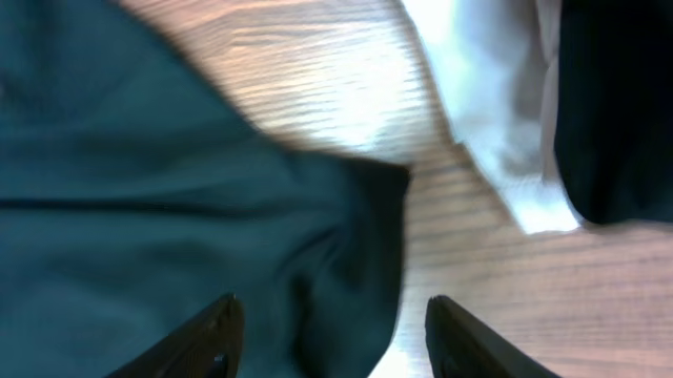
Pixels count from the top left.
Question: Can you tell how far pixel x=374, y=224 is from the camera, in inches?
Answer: 8.0 inches

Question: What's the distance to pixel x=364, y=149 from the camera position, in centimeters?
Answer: 19.9 centimeters

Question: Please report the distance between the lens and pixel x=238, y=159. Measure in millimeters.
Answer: 213 millimeters

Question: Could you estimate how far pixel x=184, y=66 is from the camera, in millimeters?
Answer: 213 millimeters

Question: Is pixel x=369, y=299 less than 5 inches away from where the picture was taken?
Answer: No

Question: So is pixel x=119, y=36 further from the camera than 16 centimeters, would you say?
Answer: Yes

